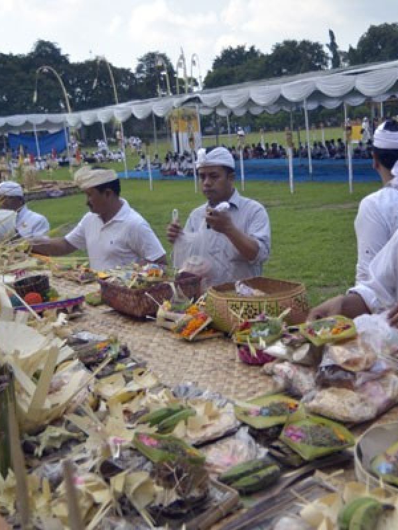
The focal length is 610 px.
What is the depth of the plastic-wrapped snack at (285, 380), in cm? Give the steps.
Edges: (261, 369), (315, 386)
Real size ≈ 20.0 cm
Apparent size = sqrt((315 - 261)^2 + (386 - 369)^2) = 57 px
Distance = focal length * real size / apparent size = 610 * 20.0 / 57 = 214.0 cm
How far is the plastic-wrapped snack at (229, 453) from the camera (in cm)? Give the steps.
Edges: (210, 470), (260, 445)
Real size ≈ 16.4 cm
Apparent size = sqrt((260 - 210)^2 + (470 - 445)^2) = 56 px
Distance = focal length * real size / apparent size = 610 * 16.4 / 56 = 178.6 cm
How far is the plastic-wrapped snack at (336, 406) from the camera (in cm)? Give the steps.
Edges: (309, 394), (376, 415)
Real size ≈ 22.2 cm
Apparent size = sqrt((376 - 309)^2 + (415 - 394)^2) = 70 px
Distance = focal length * real size / apparent size = 610 * 22.2 / 70 = 193.5 cm
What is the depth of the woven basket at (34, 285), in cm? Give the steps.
Edges: (12, 284), (50, 286)
Real size ≈ 21.6 cm
Apparent size = sqrt((50 - 12)^2 + (286 - 284)^2) = 38 px
Distance = focal length * real size / apparent size = 610 * 21.6 / 38 = 346.7 cm
